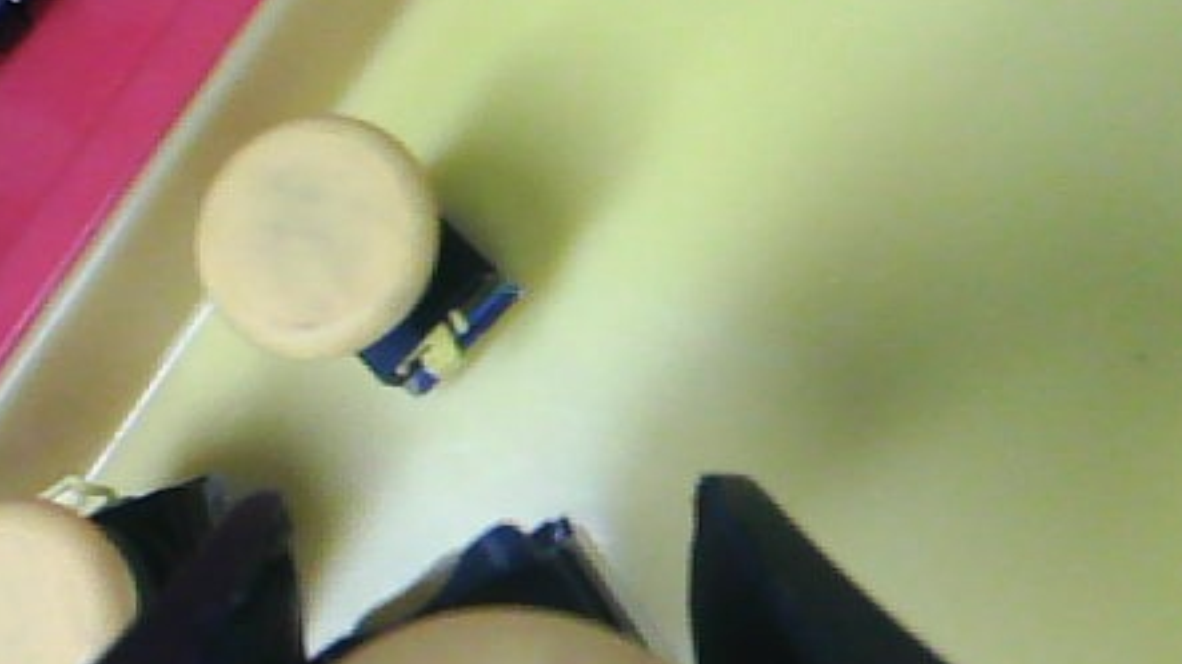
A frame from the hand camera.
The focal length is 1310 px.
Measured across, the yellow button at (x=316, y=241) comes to 3.7 cm.
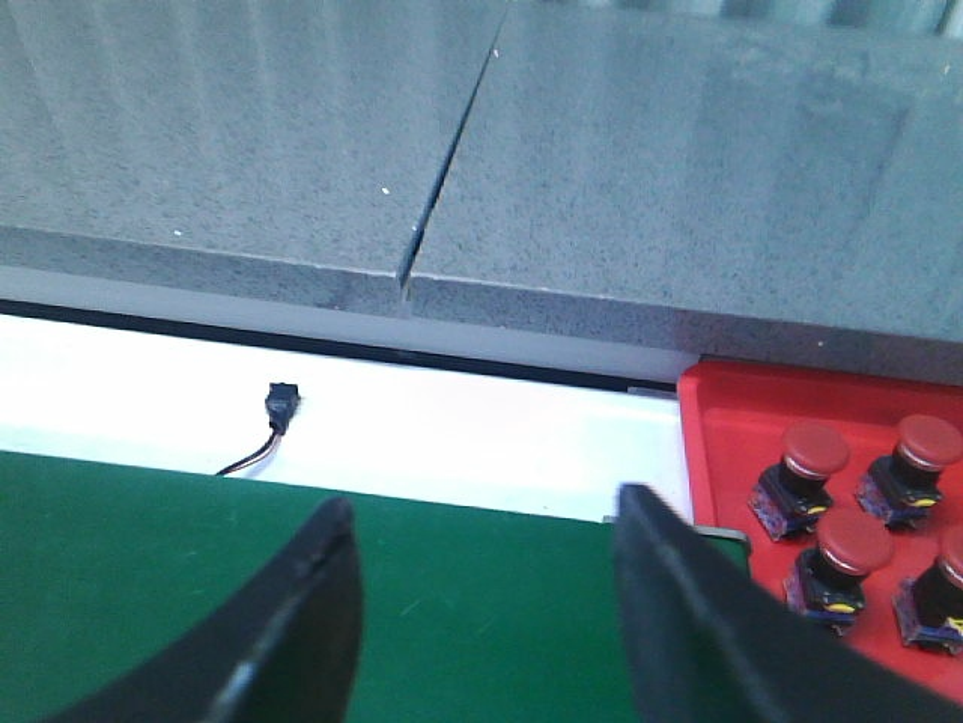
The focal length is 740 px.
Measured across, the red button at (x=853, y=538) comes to 3.5 cm.
